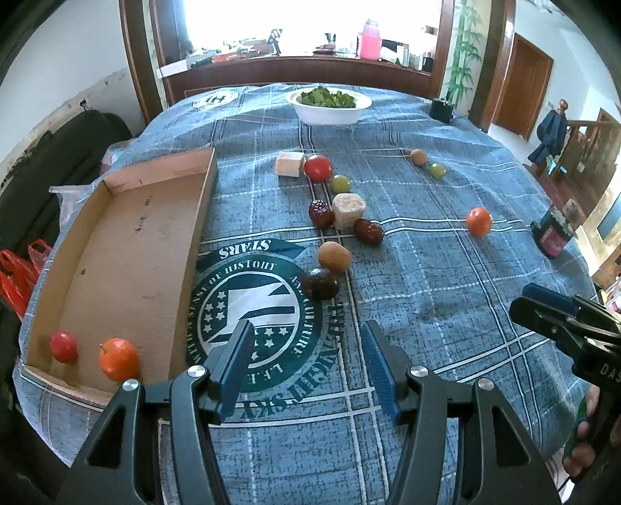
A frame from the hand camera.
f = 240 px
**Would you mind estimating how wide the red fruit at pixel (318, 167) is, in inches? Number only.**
1.3

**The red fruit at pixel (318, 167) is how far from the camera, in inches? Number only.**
10.1

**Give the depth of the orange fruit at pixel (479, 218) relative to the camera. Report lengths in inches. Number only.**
8.2

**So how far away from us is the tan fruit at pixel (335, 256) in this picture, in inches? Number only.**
7.4

